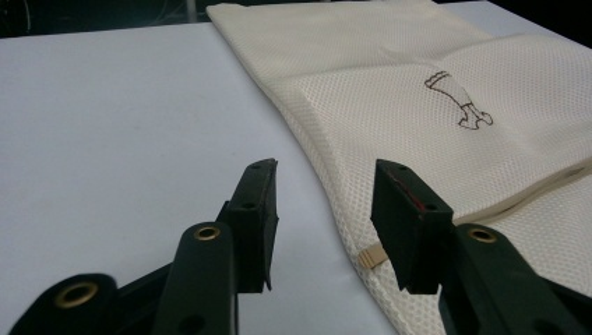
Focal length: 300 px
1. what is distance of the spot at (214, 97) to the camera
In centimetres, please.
About 28.3 centimetres.
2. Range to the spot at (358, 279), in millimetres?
About 187 millimetres.
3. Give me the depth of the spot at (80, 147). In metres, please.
About 0.225 metres.
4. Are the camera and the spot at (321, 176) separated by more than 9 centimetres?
Yes.
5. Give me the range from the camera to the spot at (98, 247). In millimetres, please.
About 178 millimetres.
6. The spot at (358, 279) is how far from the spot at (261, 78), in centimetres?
About 20.0 centimetres.
